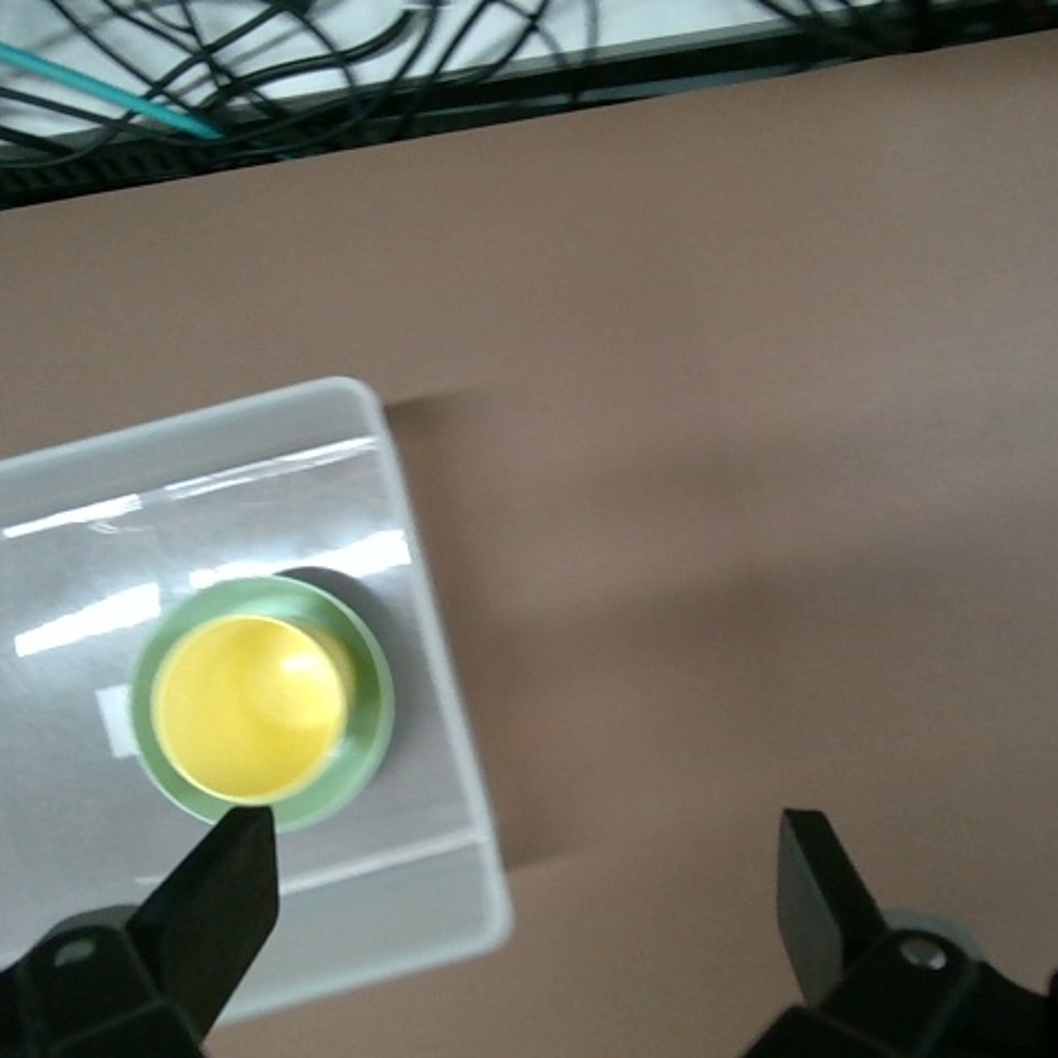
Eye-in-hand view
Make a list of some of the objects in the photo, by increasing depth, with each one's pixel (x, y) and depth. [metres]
1. yellow cup: [245, 708], 0.384 m
2. green bowl: [355, 759], 0.388 m

